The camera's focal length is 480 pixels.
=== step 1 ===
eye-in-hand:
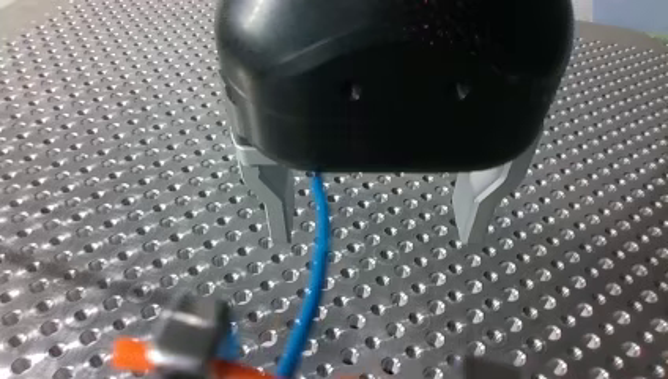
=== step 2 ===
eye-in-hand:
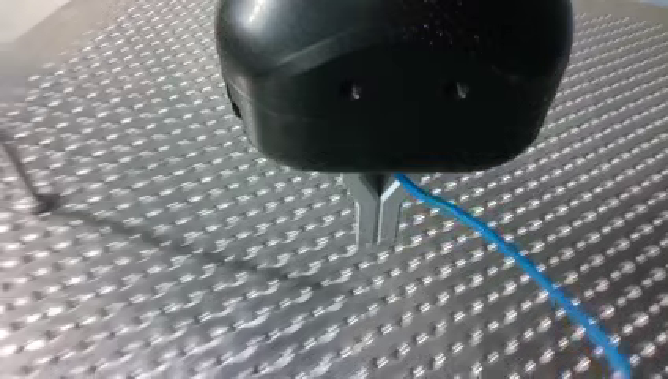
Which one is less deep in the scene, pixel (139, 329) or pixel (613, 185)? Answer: Pixel (139, 329).
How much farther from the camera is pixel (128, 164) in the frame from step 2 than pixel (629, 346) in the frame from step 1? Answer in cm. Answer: 9.0 cm.
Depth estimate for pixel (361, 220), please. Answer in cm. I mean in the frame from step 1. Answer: About 30.1 cm.
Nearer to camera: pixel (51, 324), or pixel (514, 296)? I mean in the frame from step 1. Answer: Pixel (51, 324).
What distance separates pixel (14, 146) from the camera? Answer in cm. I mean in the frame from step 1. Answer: About 32.4 cm.
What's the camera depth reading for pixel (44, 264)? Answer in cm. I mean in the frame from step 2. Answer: About 28.1 cm.
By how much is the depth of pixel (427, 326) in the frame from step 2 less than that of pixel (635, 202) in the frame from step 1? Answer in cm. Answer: 6.4 cm.
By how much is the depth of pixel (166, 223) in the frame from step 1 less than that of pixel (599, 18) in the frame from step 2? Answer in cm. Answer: 28.7 cm.
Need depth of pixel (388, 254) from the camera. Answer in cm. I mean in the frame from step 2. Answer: About 30.8 cm.
